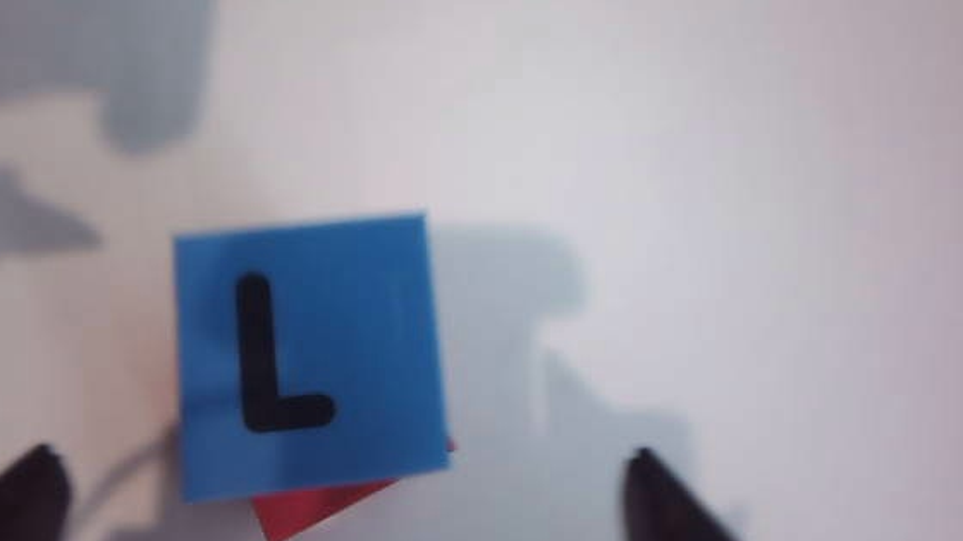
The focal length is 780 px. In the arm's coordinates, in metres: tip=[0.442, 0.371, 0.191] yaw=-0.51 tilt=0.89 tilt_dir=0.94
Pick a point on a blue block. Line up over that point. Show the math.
Blue block: at (349, 285)
Spot straight below the gripper: (333, 464)
Error right in the image: about 0.001 m
Error up in the image: about 0.031 m
Image right, in the arm's axes = (cos(yaw), sin(yaw)) = (cos(-0.51), sin(-0.51)) = (0.873, -0.488)
Image up, in the arm's axes = (-sin(yaw), cos(yaw)) = (0.488, 0.873)
Move = error right * image right + error up * image up = 0.001 * (0.873, -0.488) + 0.031 * (0.488, 0.873) = (0.016, 0.027) m
Target = tip + move = (0.442, 0.371) + (0.016, 0.027) = (0.458, 0.398) m
Length of the move = sqrt(0.016^2 + 0.027^2) = 0.031 m
Lined up to begin with (within 0.02 m)? 0.031 >= 0.02, so no
